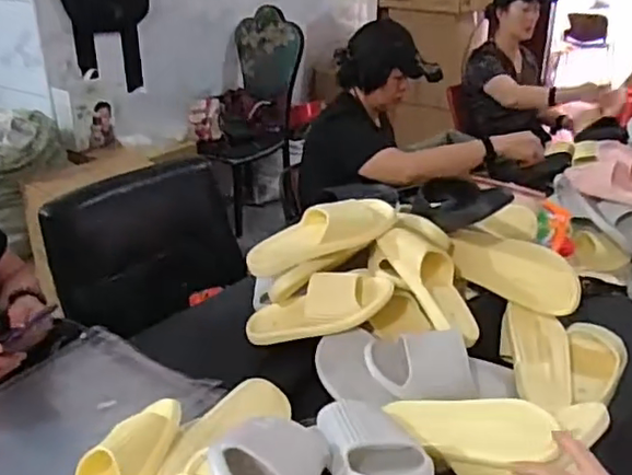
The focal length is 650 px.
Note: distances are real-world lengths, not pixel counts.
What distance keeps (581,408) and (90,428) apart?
26.21 inches

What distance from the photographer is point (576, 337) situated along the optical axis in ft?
3.577

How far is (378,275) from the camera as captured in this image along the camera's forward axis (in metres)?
1.057

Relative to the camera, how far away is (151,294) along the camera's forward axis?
154.2 centimetres

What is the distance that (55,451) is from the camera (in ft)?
2.652

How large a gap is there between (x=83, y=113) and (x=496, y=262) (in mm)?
2023

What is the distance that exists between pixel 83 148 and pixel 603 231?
6.506 ft

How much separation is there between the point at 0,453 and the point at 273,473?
0.389 metres

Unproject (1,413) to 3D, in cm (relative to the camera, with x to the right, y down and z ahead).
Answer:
(-43.8, 24.5, 90.2)

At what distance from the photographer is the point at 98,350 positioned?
1.060 meters

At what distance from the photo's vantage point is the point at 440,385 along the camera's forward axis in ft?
2.945

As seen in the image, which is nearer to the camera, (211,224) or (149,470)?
(149,470)

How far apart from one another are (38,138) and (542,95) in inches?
75.74

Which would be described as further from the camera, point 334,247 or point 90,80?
point 90,80

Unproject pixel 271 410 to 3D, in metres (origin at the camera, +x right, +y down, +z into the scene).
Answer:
(-0.060, 0.236, 0.881)

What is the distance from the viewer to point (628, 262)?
1599mm

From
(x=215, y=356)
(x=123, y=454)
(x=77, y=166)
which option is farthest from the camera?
(x=77, y=166)

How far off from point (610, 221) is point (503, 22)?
1.361m

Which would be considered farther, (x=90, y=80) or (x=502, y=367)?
(x=90, y=80)

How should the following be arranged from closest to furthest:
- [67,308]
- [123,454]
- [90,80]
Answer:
[123,454], [67,308], [90,80]

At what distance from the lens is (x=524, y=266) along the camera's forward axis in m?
1.071

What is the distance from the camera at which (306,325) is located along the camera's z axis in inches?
39.96

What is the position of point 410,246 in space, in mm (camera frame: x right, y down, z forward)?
(150, 15, 1029)
